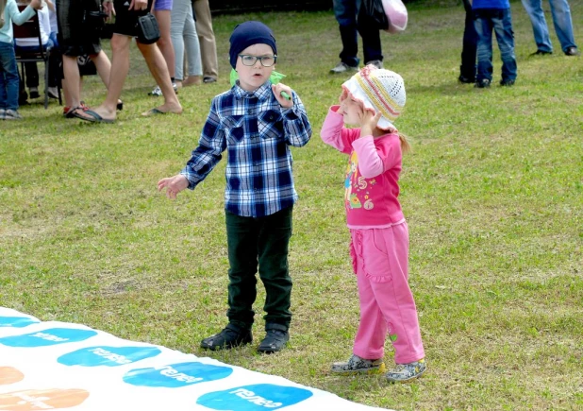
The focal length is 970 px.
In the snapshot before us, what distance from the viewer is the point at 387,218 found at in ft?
12.7

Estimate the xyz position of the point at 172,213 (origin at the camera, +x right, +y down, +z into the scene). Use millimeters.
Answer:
(-823, 52, 6691)

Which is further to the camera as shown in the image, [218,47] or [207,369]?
[218,47]

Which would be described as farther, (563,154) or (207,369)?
(563,154)

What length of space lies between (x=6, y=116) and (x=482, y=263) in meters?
6.23

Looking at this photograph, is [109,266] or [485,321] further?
[109,266]

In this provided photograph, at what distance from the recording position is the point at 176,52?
11.0m

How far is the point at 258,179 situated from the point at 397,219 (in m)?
0.69

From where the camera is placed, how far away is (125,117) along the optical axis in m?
9.56

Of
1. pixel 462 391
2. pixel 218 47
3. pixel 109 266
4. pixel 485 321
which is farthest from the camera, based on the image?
pixel 218 47

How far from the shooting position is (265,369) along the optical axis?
412 cm

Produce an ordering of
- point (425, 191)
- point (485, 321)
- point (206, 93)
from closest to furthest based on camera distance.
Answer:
1. point (485, 321)
2. point (425, 191)
3. point (206, 93)

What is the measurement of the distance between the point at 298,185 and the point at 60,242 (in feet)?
6.02

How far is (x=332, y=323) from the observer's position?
4621 millimetres

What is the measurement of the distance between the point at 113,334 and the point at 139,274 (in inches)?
35.6

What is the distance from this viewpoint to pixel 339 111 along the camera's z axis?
4.01 meters

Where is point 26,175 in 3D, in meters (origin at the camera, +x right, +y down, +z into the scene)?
(-2.13, -0.24, 7.83)

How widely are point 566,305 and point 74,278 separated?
2696 millimetres

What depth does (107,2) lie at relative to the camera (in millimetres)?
9352

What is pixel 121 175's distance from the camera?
303 inches

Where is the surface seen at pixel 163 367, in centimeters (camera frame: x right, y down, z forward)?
(-54, 69, 412)

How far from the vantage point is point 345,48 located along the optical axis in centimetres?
1145

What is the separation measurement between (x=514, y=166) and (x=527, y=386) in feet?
11.8
